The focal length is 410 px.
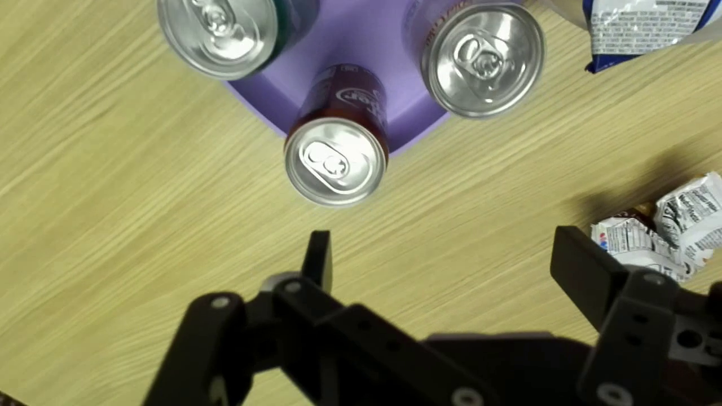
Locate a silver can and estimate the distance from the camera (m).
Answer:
[484,61], 0.189 m

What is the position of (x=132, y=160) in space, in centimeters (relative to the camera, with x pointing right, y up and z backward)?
(-19.1, 3.1, -33.8)

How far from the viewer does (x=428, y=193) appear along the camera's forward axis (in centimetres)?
34.9

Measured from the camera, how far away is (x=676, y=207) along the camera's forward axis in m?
0.31

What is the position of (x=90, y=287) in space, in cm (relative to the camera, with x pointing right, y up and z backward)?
(-27.3, -8.9, -41.0)

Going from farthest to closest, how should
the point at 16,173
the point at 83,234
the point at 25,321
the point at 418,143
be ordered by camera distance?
1. the point at 25,321
2. the point at 83,234
3. the point at 16,173
4. the point at 418,143

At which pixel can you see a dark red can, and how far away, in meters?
(338, 160), 0.215 meters

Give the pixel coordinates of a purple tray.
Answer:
(361, 34)

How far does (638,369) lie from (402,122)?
0.832 feet

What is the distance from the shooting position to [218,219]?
0.36 metres

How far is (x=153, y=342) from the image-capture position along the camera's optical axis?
449mm

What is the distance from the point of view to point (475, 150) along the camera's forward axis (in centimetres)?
32.7

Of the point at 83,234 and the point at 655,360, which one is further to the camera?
the point at 83,234

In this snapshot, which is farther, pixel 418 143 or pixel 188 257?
pixel 188 257

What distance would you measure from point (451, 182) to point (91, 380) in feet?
1.56

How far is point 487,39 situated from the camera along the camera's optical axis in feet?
0.60

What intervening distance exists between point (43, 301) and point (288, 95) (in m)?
0.35

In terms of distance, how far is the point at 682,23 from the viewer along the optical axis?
7.14 inches

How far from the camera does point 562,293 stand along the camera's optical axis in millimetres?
404
